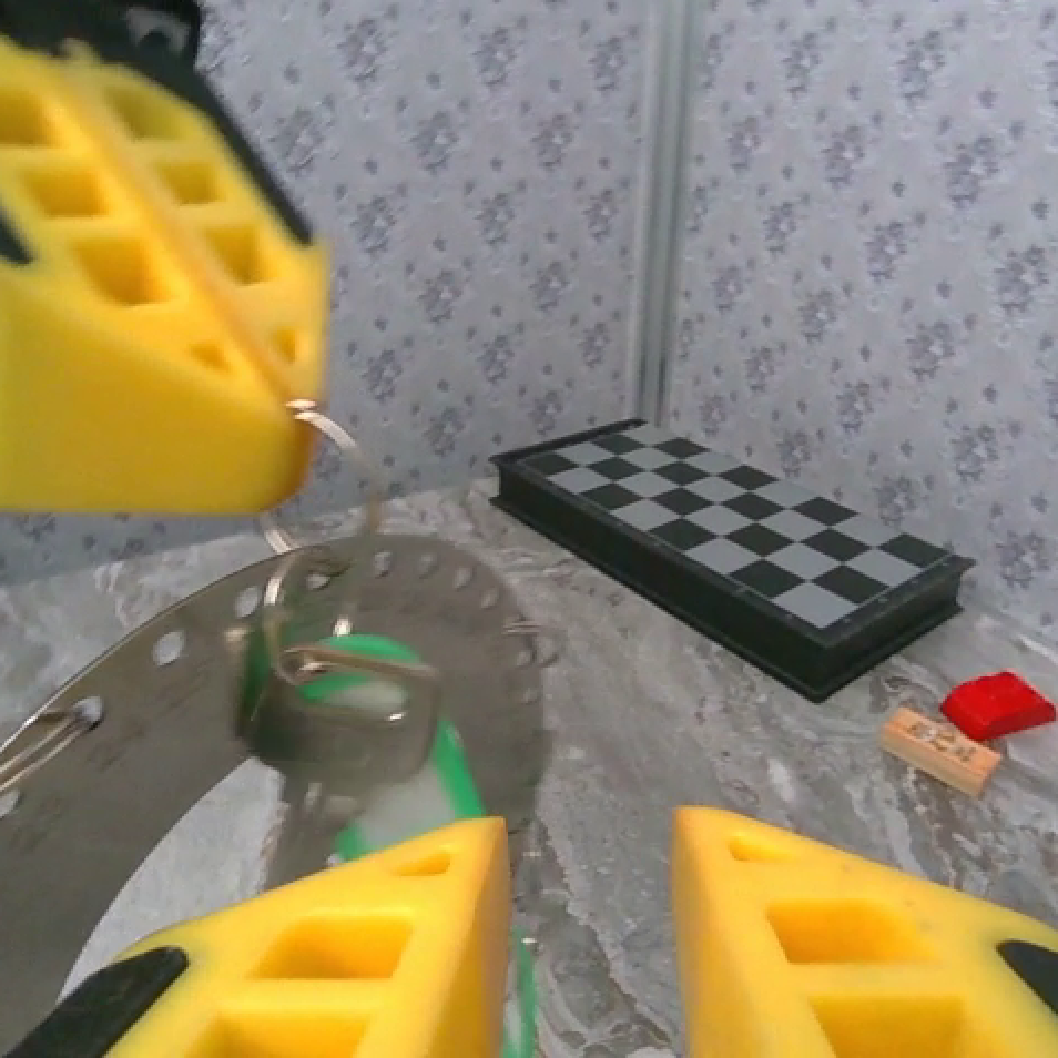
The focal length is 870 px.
Query: Work out how long the small red block at (994,704) is.
Result: Measured end to end, the small red block at (994,704) is approximately 2.2in.
Query: I'd like to know the width of the small red block at (994,704).
Result: A gripper closing on the small red block at (994,704) needs an opening of about 1.4in.
Query: Report the point-to-point distance between the small red block at (994,704) and the chessboard at (797,582).
Result: In the real scene, the small red block at (994,704) and the chessboard at (797,582) are separated by 5.6in, point to point.
Query: Distance of the chessboard at (797,582) from the lens?
Result: The camera's distance to the chessboard at (797,582) comes out to 23.1in.
Query: Where along the depth axis is the small red block at (994,704), counting from the camera?
Result: The camera sees the small red block at (994,704) at a depth of 20.1in.
